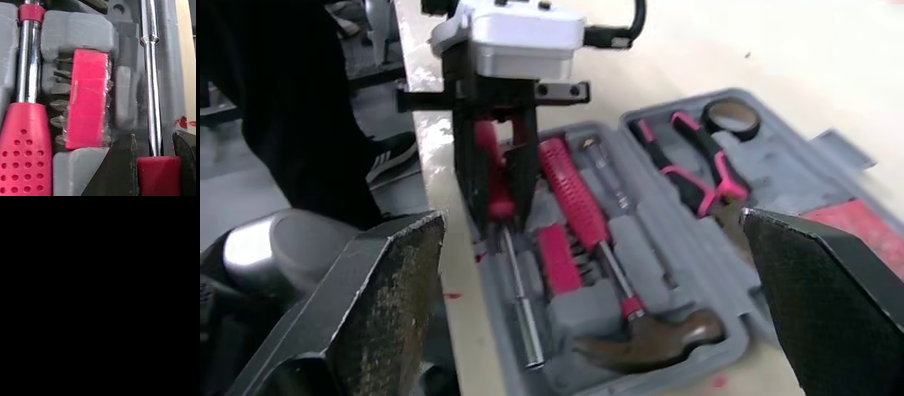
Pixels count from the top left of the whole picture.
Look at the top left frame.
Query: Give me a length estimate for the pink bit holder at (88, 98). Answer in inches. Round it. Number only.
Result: 2
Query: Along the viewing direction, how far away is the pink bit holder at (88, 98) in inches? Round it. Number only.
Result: 4
